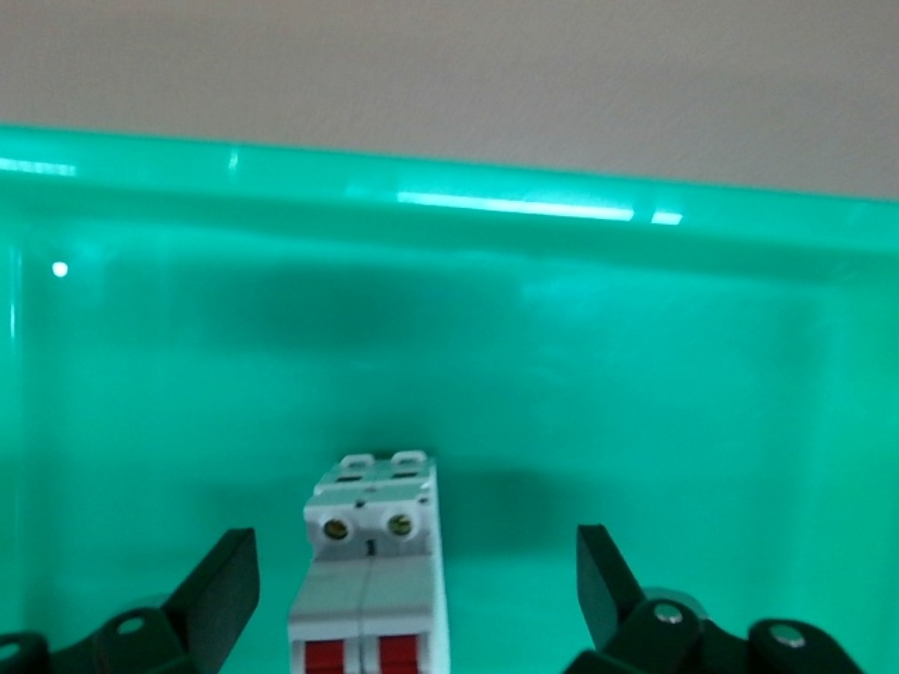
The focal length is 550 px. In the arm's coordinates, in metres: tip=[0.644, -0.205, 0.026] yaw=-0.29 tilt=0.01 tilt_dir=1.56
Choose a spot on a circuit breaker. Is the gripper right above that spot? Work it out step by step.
Circuit breaker: at (368, 563)
Going straight down, the gripper lands at: (416, 537)
Offset right in the image ~ -0.012 m
Offset up in the image ~ -0.001 m
Image right, in the arm's axes = (cos(yaw), sin(yaw)) = (cos(-0.29), sin(-0.29)) = (0.958, -0.286)
Image up, in the arm's axes = (-sin(yaw), cos(yaw)) = (0.286, 0.958)
Move = offset right * image right + offset up * image up = -0.012 * (0.958, -0.286) + (-0.001) * (0.286, 0.958) = (-0.012, 0.002) m
Goal = tip + move = (0.644, -0.205) + (-0.012, 0.002) = (0.632, -0.203) m
Length of the move = sqrt((-0.012)**2 + 0.002**2) = 0.012 m
Lined up (within 0.02 m)? 0.012 < 0.02, so yes
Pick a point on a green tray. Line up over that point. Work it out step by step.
Green tray: at (703, 365)
Going straight down, the gripper lands at: (416, 537)
Offset right in the image ~ 0.099 m
Offset up in the image ~ 0.046 m
Image right, in the arm's axes = (cos(yaw), sin(yaw)) = (cos(-0.29), sin(-0.29)) = (0.958, -0.286)
Image up, in the arm's axes = (-sin(yaw), cos(yaw)) = (0.286, 0.958)
Move = offset right * image right + offset up * image up = 0.099 * (0.958, -0.286) + 0.046 * (0.286, 0.958) = (0.108, 0.016) m
Goal = tip + move = (0.644, -0.205) + (0.108, 0.016) = (0.752, -0.189) m
Length of the move = sqrt(0.108**2 + 0.016**2) = 0.109 m
Already lined up (within 0.02 m)? 0.109 >= 0.02, so no
